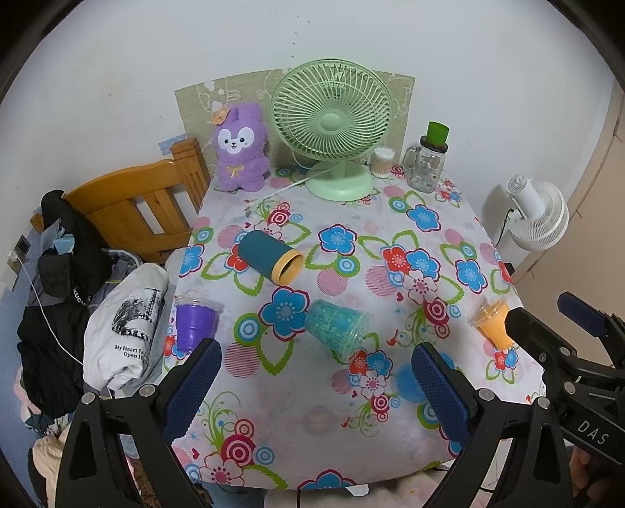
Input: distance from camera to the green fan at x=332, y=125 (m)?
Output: 0.349 m
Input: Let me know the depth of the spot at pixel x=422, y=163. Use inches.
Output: 20.0 in
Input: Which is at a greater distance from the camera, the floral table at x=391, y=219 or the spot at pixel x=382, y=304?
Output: The floral table at x=391, y=219
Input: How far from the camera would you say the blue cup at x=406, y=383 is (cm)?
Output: 31.6 cm
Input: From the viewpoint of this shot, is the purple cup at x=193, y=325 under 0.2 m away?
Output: No
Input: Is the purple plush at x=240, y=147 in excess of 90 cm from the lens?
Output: No
